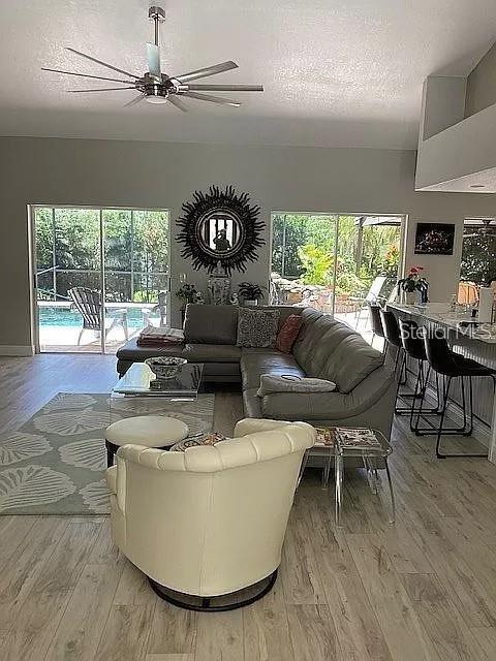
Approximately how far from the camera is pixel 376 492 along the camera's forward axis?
3.39m

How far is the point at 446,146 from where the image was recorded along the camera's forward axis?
5.05 meters

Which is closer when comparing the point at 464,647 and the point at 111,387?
the point at 464,647

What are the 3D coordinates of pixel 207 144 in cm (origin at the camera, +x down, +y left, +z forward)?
(-251, 55, 706)

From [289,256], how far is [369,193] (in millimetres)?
1377

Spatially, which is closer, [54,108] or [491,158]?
[491,158]

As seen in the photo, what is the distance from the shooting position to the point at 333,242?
24.5ft

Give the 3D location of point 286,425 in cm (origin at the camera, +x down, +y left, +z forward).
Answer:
(41, -17, 226)

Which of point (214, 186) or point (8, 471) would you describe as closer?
point (8, 471)

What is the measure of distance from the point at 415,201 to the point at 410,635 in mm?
6139

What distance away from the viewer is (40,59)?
520cm

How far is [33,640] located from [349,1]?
4.76m

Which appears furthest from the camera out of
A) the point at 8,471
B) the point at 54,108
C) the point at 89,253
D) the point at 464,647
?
the point at 89,253

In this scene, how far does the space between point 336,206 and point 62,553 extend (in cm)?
581

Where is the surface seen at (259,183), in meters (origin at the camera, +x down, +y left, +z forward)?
(-2.01, -0.16, 7.16)

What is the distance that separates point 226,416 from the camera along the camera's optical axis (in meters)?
4.83

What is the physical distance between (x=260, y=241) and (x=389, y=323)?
273 cm

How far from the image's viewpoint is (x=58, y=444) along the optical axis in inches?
158

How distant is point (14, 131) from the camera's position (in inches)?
270

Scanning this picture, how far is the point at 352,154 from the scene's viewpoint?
712 centimetres

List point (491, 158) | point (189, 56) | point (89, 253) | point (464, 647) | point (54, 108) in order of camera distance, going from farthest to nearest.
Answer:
point (89, 253), point (54, 108), point (189, 56), point (491, 158), point (464, 647)

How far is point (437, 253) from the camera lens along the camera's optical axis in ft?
23.9

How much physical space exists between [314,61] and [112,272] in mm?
3935
